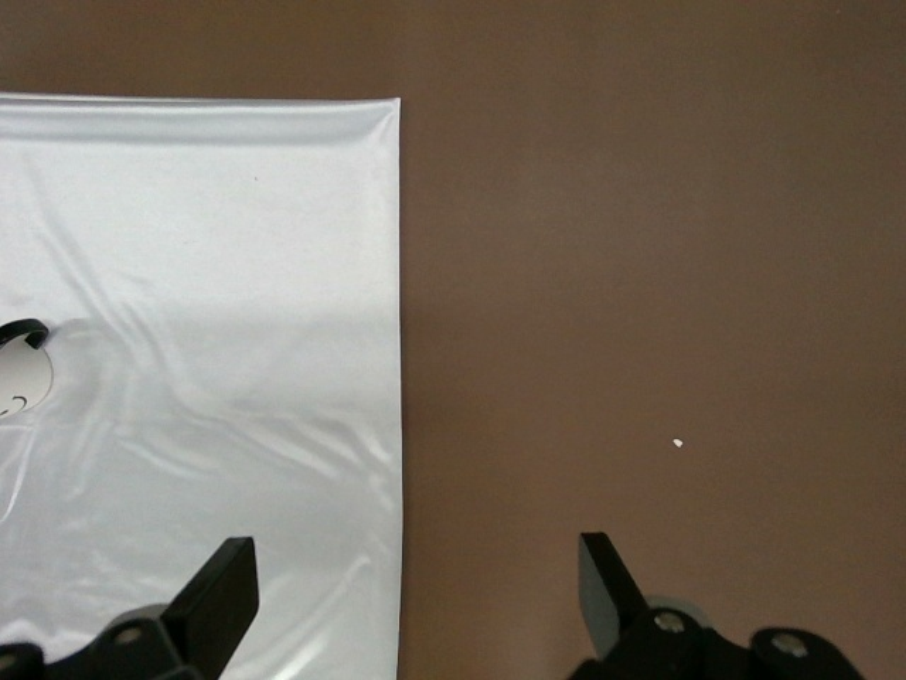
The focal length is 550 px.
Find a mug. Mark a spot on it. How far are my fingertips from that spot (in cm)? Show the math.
Where the fingertips would meet: pixel (420, 541), depth: about 16.4 cm
Mug: pixel (19, 381), depth: about 54.4 cm
Forward = object depth - fingertip depth = 54.4 - 16.4 = 38.0 cm
Right of the fingertips: about -42.8 cm
Down from the fingertips: about -2.0 cm
Distance = sqrt(forward^2 + right^2 + down^2) = sqrt(38.0^2 + (-42.8)^2 + (-2.0)^2) = 57.3 cm
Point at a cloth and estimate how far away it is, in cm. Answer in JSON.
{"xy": [213, 284], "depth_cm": 57.7}
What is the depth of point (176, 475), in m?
0.610
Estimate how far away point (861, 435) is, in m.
0.596
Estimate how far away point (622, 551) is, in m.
0.621
